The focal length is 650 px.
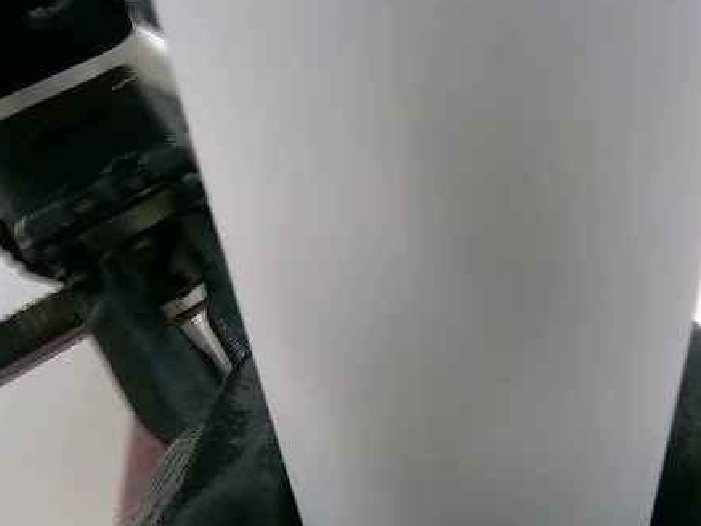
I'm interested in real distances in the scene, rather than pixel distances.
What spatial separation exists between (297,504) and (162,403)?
73 mm

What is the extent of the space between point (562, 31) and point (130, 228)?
0.113m

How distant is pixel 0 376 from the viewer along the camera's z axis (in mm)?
161

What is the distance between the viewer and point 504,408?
0.197ft

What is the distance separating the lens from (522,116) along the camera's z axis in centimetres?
4.9

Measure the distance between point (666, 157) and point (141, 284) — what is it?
0.376 feet

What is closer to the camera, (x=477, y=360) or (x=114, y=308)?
(x=477, y=360)

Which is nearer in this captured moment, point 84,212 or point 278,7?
point 278,7

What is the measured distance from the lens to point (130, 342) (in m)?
0.133

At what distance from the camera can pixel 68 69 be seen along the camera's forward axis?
0.464 ft

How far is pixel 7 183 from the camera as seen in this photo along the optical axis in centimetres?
14.2

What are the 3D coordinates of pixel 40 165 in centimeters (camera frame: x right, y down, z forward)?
(-6.4, -2.0, 14.3)

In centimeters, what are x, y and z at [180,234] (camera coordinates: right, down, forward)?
(-3.7, -0.6, 14.5)

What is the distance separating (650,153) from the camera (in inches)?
2.03

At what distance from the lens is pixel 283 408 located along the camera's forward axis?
0.195 feet

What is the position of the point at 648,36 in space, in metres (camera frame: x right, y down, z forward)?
(0.022, -0.017, 0.047)

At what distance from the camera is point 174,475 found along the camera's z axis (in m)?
0.063

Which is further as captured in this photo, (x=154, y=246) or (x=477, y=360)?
(x=154, y=246)
